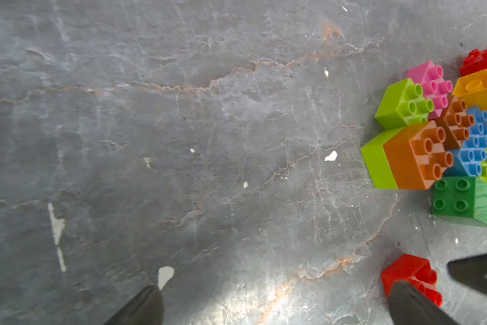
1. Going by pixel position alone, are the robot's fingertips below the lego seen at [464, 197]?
Yes.
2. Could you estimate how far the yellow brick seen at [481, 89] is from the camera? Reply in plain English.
Looks like 0.229 m.
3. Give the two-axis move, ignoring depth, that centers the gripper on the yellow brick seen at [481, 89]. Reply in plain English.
Just 0.191 m right and 0.036 m up.
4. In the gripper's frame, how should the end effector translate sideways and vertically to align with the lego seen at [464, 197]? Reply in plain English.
It's 0.154 m right and 0.030 m down.
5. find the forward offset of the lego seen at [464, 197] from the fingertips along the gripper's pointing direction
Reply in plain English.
Around 0.103 m forward.
